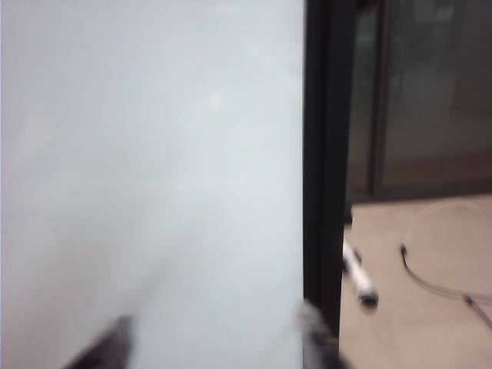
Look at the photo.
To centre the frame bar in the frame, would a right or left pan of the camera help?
Right.
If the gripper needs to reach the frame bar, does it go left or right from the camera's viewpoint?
Right.
